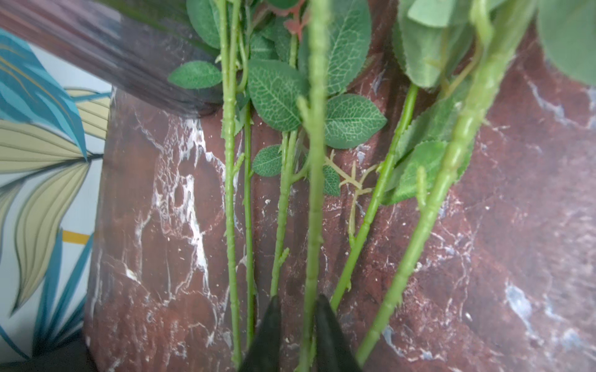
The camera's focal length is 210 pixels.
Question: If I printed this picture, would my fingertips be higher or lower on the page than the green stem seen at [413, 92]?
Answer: In the picture, the fingertips appear lower than the green stem seen at [413, 92].

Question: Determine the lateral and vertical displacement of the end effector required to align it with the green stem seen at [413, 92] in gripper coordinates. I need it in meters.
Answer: To center the green stem seen at [413, 92] on the tool axis, the gripper moves 0.061 m right and 0.079 m up.

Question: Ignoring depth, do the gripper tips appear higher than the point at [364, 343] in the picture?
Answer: Yes.

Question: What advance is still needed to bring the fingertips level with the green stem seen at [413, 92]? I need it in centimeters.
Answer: 5.7 cm forward.

